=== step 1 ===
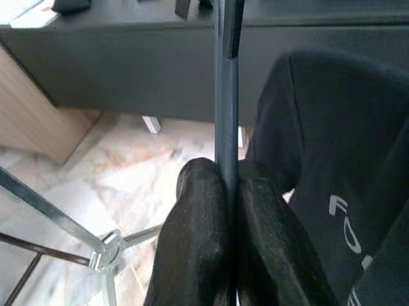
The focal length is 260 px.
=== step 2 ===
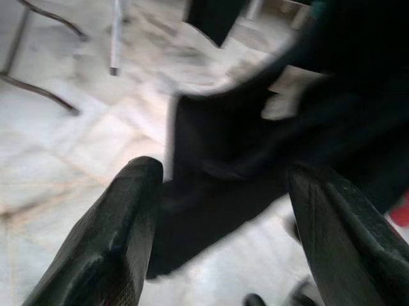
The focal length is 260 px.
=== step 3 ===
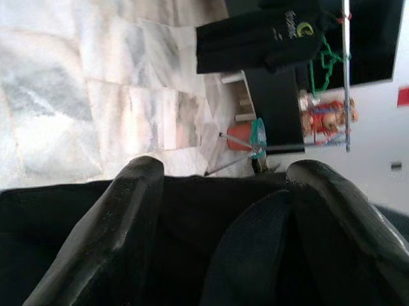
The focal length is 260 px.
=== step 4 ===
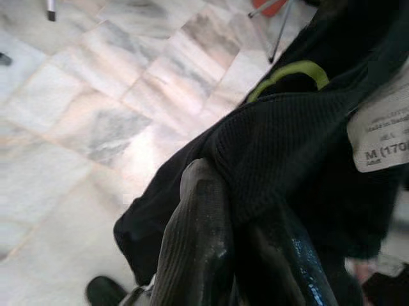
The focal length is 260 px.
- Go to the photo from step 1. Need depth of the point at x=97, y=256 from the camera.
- roughly 50.7cm
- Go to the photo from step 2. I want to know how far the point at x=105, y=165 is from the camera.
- roughly 84.9cm
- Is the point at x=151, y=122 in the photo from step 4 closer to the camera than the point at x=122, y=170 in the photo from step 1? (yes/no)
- yes
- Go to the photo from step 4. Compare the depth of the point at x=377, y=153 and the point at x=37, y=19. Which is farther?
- the point at x=37, y=19
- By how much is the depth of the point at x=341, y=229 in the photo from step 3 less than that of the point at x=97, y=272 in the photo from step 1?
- 45.6cm
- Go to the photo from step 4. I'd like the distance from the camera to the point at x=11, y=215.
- roughly 61.0cm
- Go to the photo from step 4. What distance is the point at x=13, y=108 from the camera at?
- roughly 73.2cm
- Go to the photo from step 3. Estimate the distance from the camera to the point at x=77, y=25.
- roughly 81.7cm
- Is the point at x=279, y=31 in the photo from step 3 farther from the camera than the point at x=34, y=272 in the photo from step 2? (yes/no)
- yes
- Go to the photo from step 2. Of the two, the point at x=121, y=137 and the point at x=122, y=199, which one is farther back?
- the point at x=121, y=137
